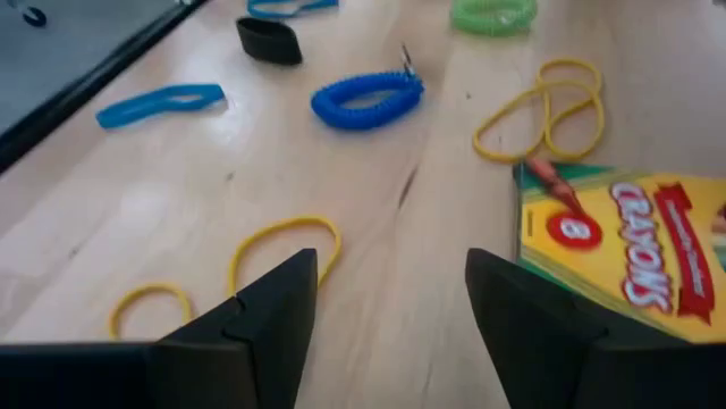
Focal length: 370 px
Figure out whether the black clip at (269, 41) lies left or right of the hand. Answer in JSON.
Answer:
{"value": "left"}
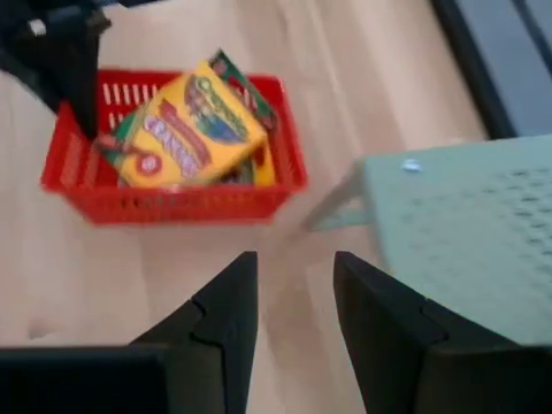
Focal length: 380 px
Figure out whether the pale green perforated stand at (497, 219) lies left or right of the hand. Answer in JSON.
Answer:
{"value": "right"}
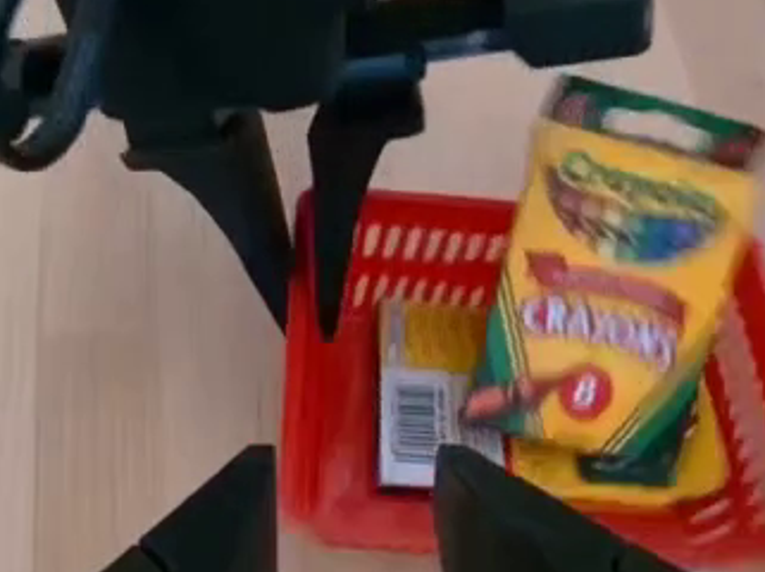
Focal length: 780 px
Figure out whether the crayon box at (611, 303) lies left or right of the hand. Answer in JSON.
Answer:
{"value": "right"}
